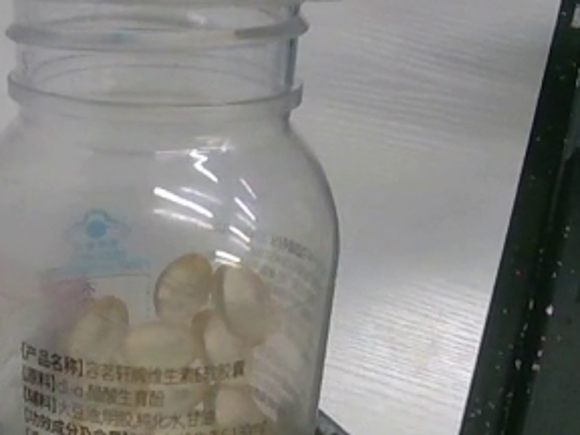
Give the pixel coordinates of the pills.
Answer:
[184, 337]

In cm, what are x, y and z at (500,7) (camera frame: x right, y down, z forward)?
(12.3, -12.4, 51.7)

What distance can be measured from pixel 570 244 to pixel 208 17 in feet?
1.350

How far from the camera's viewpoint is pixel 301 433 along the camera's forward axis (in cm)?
11.3

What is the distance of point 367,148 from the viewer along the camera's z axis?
0.476 m

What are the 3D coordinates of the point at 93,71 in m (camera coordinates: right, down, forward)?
(-0.022, -0.016, 0.087)

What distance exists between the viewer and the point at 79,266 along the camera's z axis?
0.090 meters

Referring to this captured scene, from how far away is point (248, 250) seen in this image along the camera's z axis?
94 mm

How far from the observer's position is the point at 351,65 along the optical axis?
493 millimetres

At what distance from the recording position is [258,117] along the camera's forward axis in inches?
3.75

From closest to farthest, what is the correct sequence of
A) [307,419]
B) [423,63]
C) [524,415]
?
1. [307,419]
2. [524,415]
3. [423,63]

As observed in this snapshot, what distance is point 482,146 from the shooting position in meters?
0.484

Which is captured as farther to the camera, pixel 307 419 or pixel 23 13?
pixel 307 419

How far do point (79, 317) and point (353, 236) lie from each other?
1.214ft

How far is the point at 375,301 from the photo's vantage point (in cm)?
44.4

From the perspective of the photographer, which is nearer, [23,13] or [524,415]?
[23,13]
